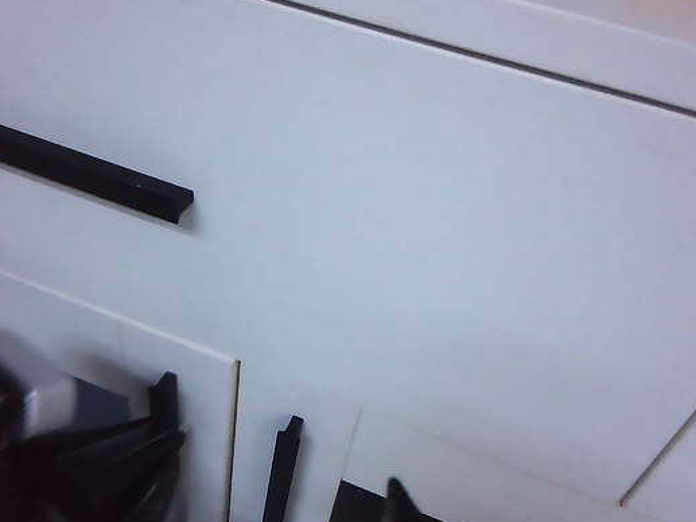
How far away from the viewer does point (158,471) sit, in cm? It's 34 centimetres away.
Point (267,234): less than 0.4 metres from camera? Yes.
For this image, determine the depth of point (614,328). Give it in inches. 9 inches, roughly.
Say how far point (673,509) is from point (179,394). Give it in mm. Roughly 264 millimetres.
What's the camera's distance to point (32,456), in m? Depth: 0.27 metres.
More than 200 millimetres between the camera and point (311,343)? Yes.
